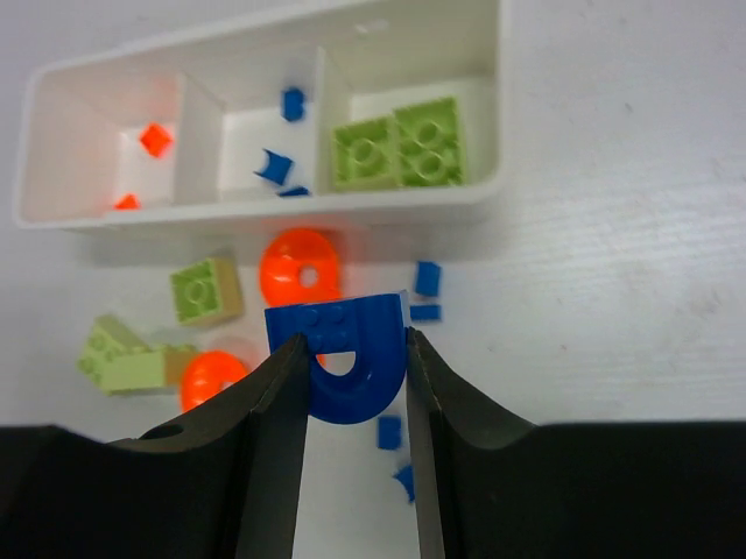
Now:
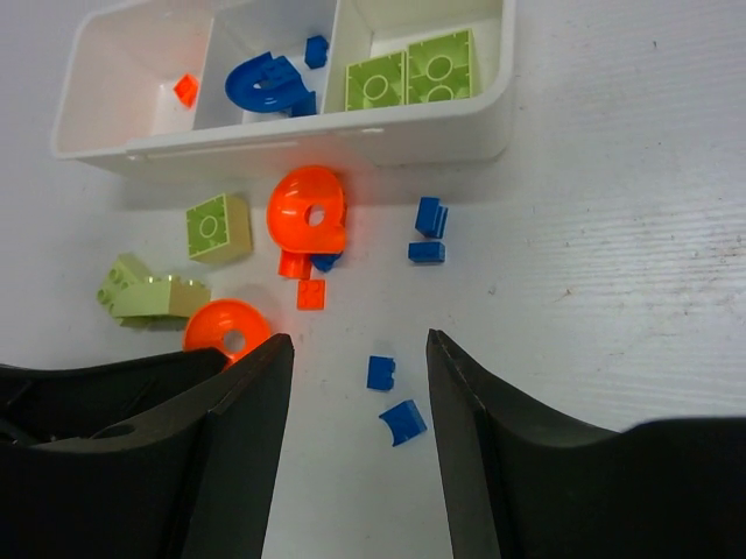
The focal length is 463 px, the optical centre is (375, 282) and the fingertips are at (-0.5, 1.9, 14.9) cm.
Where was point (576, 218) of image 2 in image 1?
[567, 277]
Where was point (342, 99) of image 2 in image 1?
[330, 164]
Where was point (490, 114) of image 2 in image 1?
[485, 202]
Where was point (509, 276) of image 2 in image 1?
[507, 333]
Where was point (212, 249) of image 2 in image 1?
[203, 316]
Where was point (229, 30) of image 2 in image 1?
[199, 84]
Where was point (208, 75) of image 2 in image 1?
[184, 136]
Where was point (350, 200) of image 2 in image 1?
[342, 258]
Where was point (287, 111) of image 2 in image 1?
[272, 178]
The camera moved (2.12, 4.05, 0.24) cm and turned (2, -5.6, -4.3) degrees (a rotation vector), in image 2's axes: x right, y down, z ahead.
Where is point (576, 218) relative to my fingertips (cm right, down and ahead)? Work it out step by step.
In image 1: (567, 277)
Lens distortion: small
With the camera's turn undone = (567, 277) rotated by (-2, 5.6, 4.3) degrees = (622, 310)
Disparity in y = 310 - 218 = 92 px
Pixels from centre = 310 - 282 = 28 px
Depth = (focal length * move down - pixels from centre * move ahead) / disparity = (463 * 4.05 - 28 * 0.24) / 92 = (1875.15 - 6.72) / 92 = 1868.43 / 92 = 20.3 cm
Right of the camera = (x - centre x) * depth / focal length = (576 - 375) * 20.3 / 463 = 8.8 cm
Down from the camera = (y - centre y) * depth / focal length = (218 - 282) * 20.3 / 463 = -2.8 cm
Offset = (right, down, depth) - fingertips = (8.8, -2.8, 20.3) - (-0.5, 1.9, 14.9) = (9.3, -4.7, 5.4) cm
Is that point where the fingertips would close? no
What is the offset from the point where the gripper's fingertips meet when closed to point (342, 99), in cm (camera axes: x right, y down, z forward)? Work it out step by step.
In image 1: (330, 164)
Lens distortion: small
With the camera's turn undone = (330, 164) rotated by (-2, 5.6, 4.3) degrees = (384, 180)
Disparity in y = 180 - 99 = 81 px
Pixels from centre = 180 - 282 = -102 px
Depth = (focal length * move down - pixels from centre * move ahead) / disparity = (463 * 4.05 - (-102) * 0.24) / 81 = (1875.15 - (-24.48)) / 81 = 1899.63 / 81 = 23.5 cm
Right of the camera = (x - centre x) * depth / focal length = (342 - 375) * 23.5 / 463 = -1.7 cm
Down from the camera = (y - centre y) * depth / focal length = (99 - 282) * 23.5 / 463 = -9.3 cm
Offset = (right, down, depth) - fingertips = (-1.7, -9.3, 23.5) - (-0.5, 1.9, 14.9) = (-1.2, -11.2, 8.6) cm
Is that point where the fingertips would close? no
